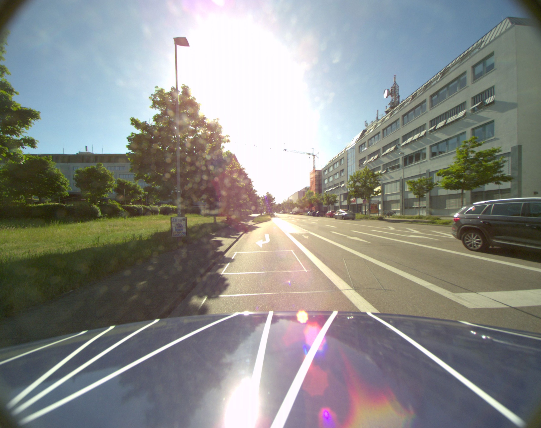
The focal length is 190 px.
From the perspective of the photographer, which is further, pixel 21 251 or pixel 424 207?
pixel 424 207

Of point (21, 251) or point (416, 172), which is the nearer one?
point (21, 251)

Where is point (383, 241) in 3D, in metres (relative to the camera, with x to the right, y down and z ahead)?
(5.62, 1.24, 9.50)

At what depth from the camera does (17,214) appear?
2242 centimetres

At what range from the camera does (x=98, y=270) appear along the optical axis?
4.52 metres

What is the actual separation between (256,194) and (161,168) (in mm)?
45603

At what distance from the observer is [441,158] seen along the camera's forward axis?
83.7 feet

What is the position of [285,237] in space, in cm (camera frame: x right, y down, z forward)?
(89, 135, 1201)

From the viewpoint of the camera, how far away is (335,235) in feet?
39.9

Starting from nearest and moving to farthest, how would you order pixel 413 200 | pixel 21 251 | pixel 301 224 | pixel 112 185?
pixel 21 251 < pixel 301 224 < pixel 112 185 < pixel 413 200

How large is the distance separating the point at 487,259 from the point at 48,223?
3336 cm

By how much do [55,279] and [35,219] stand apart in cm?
2898

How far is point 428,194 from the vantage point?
1087 inches

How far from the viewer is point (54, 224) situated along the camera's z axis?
691 inches

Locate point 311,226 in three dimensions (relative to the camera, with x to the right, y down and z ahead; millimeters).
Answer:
(3983, 1029, 19111)

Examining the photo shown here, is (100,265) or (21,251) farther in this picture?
(21,251)

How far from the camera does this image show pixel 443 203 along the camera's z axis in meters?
25.6

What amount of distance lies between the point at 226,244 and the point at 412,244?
27.7 ft

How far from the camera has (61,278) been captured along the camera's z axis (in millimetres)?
3953

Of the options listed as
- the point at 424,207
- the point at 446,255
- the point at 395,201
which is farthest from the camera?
the point at 395,201

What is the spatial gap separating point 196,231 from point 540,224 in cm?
1552

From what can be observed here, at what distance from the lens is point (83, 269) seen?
4272 millimetres

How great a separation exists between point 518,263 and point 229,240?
10.5 meters
